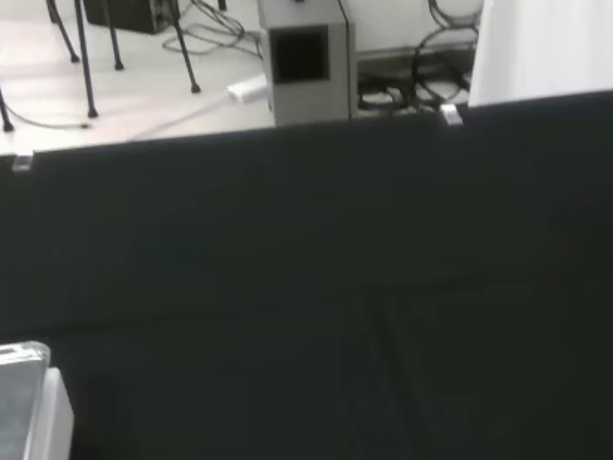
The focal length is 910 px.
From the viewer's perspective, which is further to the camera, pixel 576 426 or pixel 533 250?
pixel 533 250

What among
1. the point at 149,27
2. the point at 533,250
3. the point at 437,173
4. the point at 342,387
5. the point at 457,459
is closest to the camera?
the point at 457,459

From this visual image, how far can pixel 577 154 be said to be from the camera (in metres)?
1.012

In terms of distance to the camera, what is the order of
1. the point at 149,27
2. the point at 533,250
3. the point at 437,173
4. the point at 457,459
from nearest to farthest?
the point at 457,459
the point at 533,250
the point at 437,173
the point at 149,27

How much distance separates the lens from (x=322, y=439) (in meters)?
0.675

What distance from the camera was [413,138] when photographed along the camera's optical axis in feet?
3.483

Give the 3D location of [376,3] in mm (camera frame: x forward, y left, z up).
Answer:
(2789, -213, 682)

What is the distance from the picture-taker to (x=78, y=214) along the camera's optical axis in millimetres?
954

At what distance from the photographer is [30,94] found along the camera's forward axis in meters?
3.067

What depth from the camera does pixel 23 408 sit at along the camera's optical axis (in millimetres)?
606

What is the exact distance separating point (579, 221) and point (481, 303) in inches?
6.79

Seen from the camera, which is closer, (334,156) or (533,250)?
(533,250)

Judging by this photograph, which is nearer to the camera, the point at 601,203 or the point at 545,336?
the point at 545,336

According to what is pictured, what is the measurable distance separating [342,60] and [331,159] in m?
1.411

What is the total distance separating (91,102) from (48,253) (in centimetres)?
208.5

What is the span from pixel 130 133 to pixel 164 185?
1855 millimetres

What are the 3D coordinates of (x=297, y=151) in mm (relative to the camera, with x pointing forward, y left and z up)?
(1046, 10, 89)

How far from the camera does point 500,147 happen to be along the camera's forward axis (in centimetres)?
103.6

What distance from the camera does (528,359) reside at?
738 mm

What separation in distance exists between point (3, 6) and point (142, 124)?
128.5cm

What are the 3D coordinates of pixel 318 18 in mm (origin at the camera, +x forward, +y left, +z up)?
(2371, -32, 541)

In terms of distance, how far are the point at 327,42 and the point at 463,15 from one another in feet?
2.204

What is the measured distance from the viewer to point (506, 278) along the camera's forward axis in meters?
0.829
